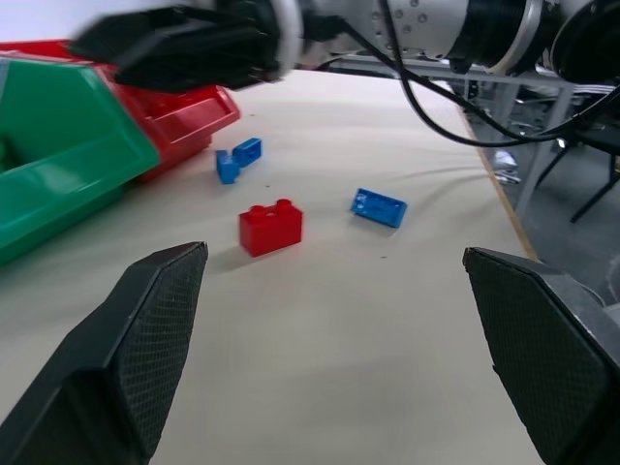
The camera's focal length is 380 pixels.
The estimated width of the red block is 0.04 m.
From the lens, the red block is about 0.21 m away.
